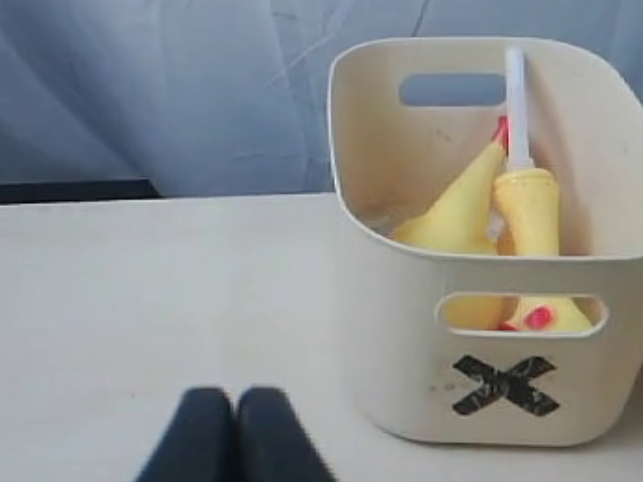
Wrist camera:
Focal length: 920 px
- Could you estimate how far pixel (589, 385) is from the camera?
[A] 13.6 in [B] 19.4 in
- B
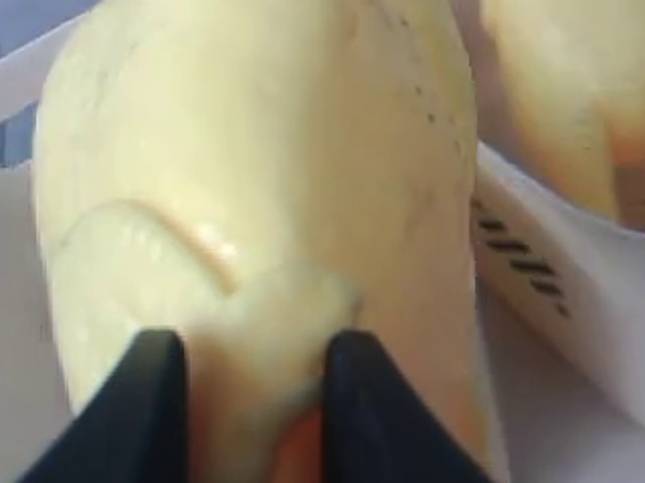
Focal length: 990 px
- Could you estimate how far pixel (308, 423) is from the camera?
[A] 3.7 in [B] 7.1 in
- A
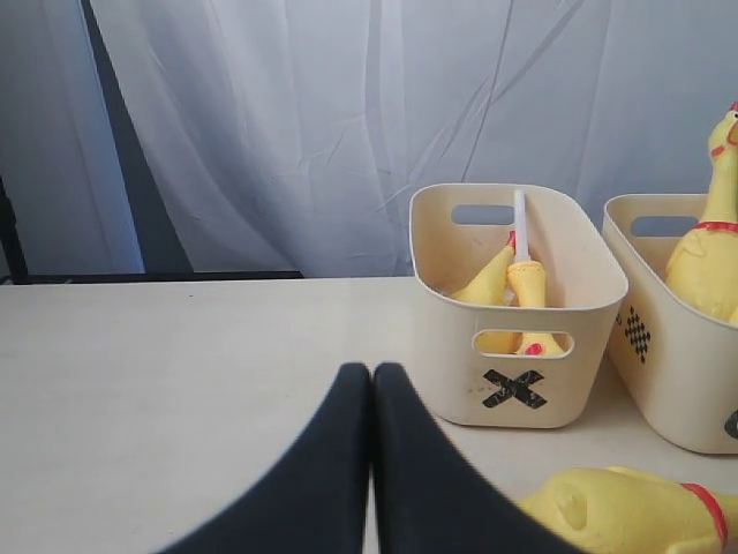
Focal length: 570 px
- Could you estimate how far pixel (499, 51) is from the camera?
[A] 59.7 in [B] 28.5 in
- B
